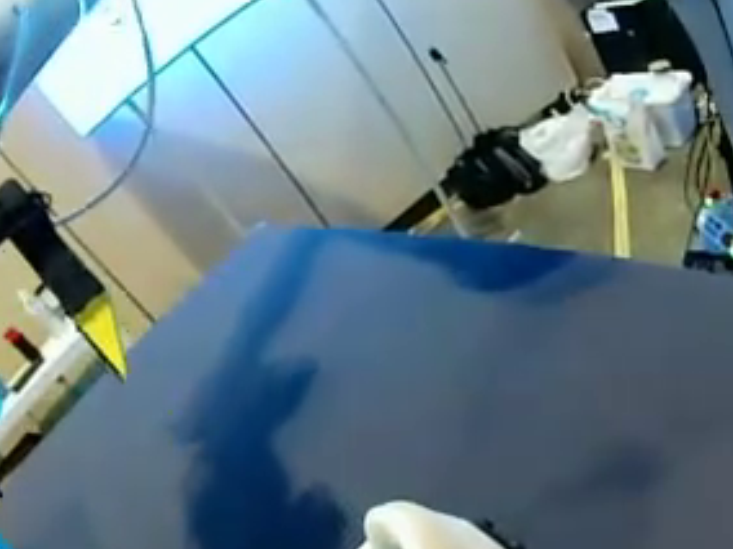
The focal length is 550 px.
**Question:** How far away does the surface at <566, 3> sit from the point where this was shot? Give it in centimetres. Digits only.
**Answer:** 245.0

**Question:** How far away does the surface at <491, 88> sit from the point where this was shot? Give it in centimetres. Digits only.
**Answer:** 253.1

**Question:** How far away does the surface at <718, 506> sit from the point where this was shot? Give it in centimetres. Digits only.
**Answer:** 21.7

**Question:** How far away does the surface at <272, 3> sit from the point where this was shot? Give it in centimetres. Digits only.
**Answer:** 201.0

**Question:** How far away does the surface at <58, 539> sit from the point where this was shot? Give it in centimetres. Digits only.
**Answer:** 53.0

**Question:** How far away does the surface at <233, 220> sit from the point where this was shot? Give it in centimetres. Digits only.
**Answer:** 216.7

